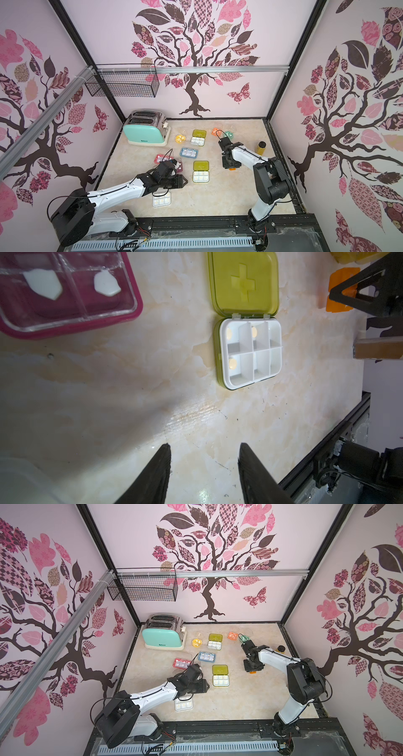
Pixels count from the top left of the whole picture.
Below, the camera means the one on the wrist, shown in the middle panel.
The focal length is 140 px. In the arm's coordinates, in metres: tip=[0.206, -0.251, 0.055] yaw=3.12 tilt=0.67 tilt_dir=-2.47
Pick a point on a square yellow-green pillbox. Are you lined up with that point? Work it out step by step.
Square yellow-green pillbox: pixel (248, 354)
Going straight down, the gripper lands at: (178, 429)
Gap right in the picture ≈ 0.074 m
Gap up in the picture ≈ 0.067 m
Picture right, in the arm's axes = (cos(yaw), sin(yaw)) = (cos(3.12), sin(3.12)) = (-1.000, 0.022)
Picture up, in the arm's axes = (-sin(yaw), cos(yaw)) = (-0.022, -1.000)
Move = gap right × picture right + gap up × picture up = 0.074 × (-1.000, 0.022) + 0.067 × (-0.022, -1.000) = (-0.075, -0.065) m
Target = tip + move = (0.206, -0.251) + (-0.075, -0.065) = (0.131, -0.316) m
Distance to move = √((-0.075)² + (-0.065)²) = 0.099 m
Lined up (within 0.02 m)? 0.099 ≥ 0.02, so no
